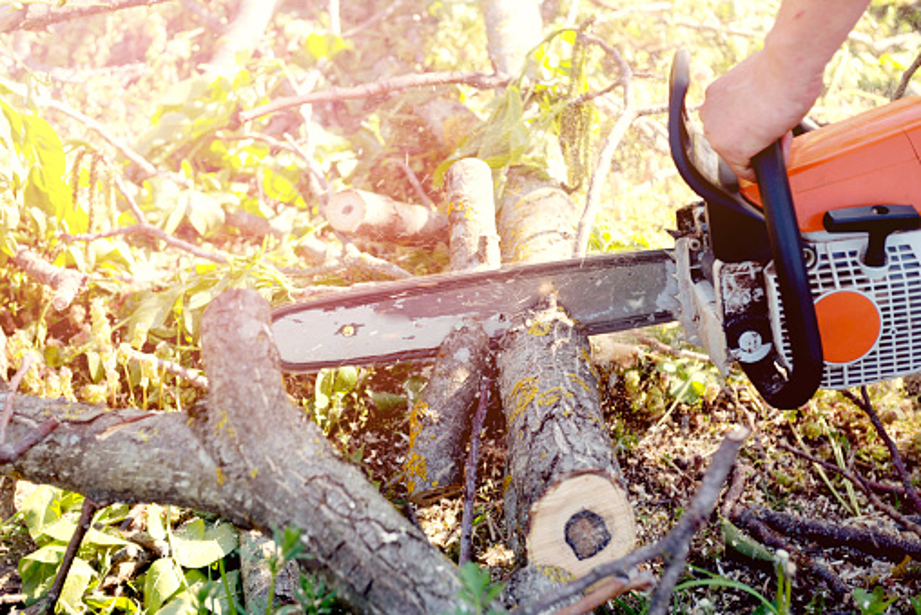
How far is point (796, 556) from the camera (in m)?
1.201
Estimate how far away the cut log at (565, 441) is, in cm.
115.6
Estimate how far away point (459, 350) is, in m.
1.252
